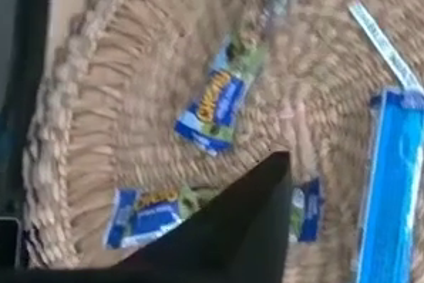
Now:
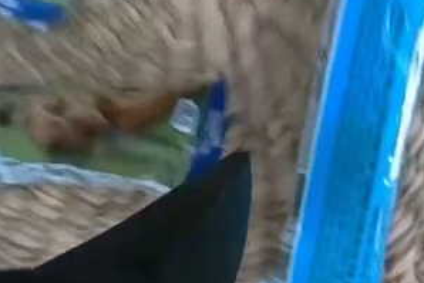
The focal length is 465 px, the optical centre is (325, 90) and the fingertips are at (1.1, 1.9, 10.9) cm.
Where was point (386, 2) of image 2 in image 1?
[400, 135]
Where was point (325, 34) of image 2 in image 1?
[369, 153]
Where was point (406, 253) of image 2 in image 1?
[421, 276]
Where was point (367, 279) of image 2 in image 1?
out of view
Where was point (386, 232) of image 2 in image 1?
[409, 261]
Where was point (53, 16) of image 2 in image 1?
[222, 148]
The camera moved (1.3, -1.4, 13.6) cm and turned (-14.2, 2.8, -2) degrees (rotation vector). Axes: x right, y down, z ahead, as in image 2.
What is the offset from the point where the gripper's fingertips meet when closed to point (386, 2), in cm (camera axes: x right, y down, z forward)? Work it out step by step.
Match in image 1: (400, 135)
Lens distortion: small, but the parallax is too slight for a reliable depth
Depth by eye: about 13.7 cm
Right of the camera = (x - centre x) * depth / focal length = (386 - 325) * 13.7 / 465 = 1.8 cm
Down from the camera = (y - centre y) * depth / focal length = (2 - 90) * 13.7 / 465 = -2.6 cm
Offset = (right, down, depth) - fingertips = (1.8, -2.6, 13.7) - (1.1, 1.9, 10.9) = (0.7, -4.5, 2.8) cm
Between the fingers? no
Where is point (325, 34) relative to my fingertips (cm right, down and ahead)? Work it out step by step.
Match in image 1: (369, 153)
Lens distortion: small
Corrected for the turn = (369, 153) rotated by (14.2, -2.8, 2) degrees = (346, 38)
Parallax in x = 346 - 325 = 21 px
Pixels from centre = 346 - 325 = 21 px
Depth = (focal length * move right - pixels from centre * move ahead) / parallax = (465 * 1.3 - 21 * 13.6) / 21 = (604.5 - 285.6) / 21 = 318.9 / 21 = 15.2 cm
Right of the camera = (x - centre x) * depth / focal length = (325 - 325) * 15.2 / 465 = 0.0 cm
Down from the camera = (y - centre y) * depth / focal length = (34 - 90) * 15.2 / 465 = -1.8 cm
Offset = (right, down, depth) - fingertips = (0.0, -1.8, 15.2) - (1.1, 1.9, 10.9) = (-1.1, -3.7, 4.3) cm
Between the fingers? no
